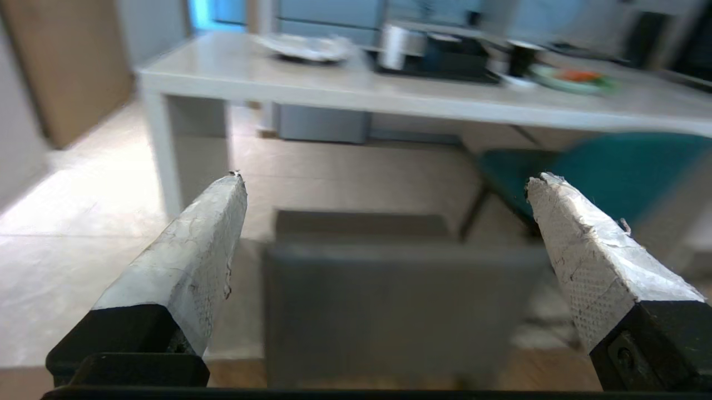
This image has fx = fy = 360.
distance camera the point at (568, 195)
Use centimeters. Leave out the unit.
10.9

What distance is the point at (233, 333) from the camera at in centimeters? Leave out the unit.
117.4

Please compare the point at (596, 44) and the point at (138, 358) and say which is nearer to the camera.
point at (138, 358)

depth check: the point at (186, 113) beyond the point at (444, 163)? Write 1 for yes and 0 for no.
0

